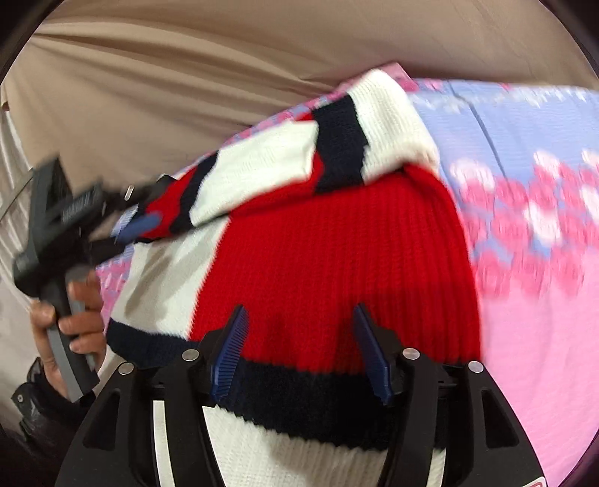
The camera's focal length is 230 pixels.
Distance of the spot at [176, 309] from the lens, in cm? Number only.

19.8

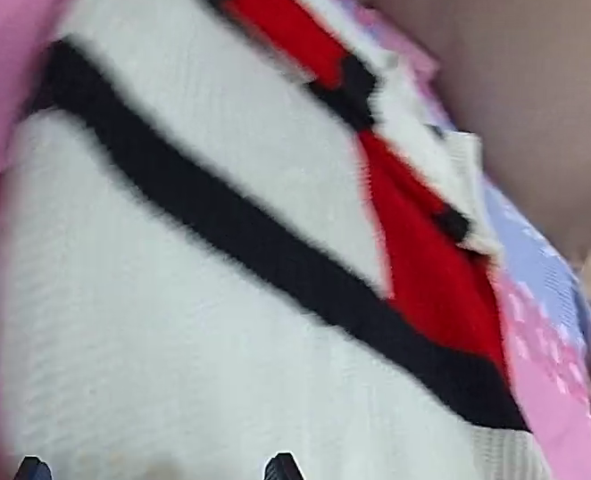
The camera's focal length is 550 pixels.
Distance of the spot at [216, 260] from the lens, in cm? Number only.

20.0

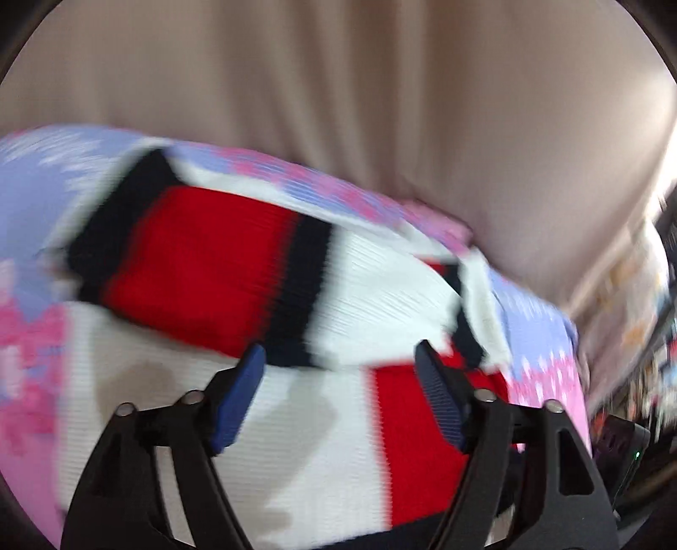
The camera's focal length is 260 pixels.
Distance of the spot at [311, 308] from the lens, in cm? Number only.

19.5

